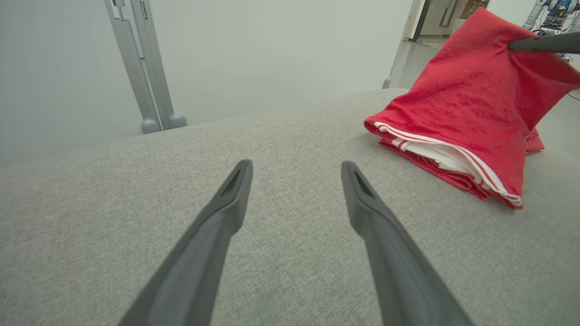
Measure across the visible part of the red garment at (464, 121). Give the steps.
Physical size ≈ 19.3 cm
Endpoints: (437, 176), (514, 25)
Size in the image = √((514 - 437)² + (176 - 25)²) = 169 px
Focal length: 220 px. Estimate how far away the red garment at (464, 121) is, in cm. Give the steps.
Distance = focal length × physical size / size in the image = 220 × 19.3 / 169 = 25.1 cm
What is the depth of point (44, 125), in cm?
44.9
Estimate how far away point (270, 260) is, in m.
0.156
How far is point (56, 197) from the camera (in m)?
0.189
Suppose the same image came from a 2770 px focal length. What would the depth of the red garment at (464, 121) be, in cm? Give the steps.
Distance = focal length × physical size / size in the image = 2770 × 19.3 / 169 = 316.3 cm
